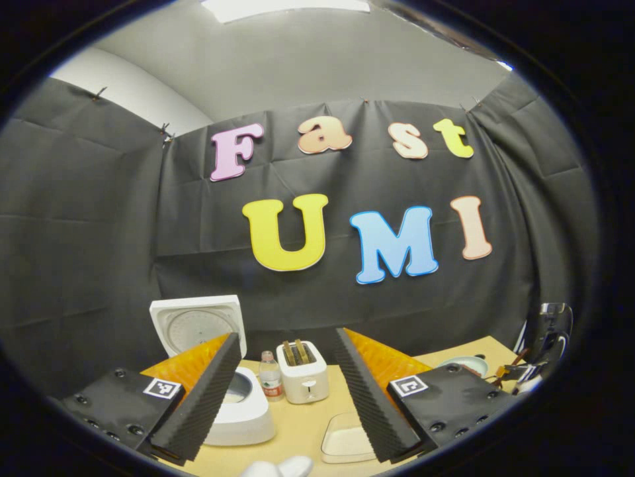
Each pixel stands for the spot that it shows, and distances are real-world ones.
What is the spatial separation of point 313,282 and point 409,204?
0.535m

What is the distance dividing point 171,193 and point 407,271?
1199 mm

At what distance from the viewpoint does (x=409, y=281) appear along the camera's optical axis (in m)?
0.783

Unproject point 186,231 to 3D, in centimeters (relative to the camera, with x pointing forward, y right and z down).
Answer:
(85.7, -61.6, -3.9)

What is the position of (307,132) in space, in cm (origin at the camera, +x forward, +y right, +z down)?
(87.8, -2.8, -56.1)

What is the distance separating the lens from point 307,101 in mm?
2089

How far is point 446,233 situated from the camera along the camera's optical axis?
793mm

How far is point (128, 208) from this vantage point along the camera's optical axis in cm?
67.7

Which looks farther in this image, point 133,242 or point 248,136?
point 248,136

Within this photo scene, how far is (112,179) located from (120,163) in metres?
0.109

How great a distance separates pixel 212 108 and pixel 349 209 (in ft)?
8.593

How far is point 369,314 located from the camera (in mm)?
784

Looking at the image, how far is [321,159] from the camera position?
2.812 feet

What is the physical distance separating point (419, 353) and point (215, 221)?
115.6 centimetres

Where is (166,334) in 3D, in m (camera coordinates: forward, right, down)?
(0.407, -0.399, 0.303)

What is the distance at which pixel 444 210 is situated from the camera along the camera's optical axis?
0.803 metres

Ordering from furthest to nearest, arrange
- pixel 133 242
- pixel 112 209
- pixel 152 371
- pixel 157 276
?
1. pixel 157 276
2. pixel 133 242
3. pixel 112 209
4. pixel 152 371

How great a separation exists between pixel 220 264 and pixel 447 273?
0.983 m

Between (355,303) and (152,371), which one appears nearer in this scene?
(152,371)

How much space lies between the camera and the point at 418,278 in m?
0.781

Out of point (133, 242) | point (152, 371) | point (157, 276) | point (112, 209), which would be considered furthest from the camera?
point (157, 276)

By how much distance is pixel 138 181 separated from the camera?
0.737 meters
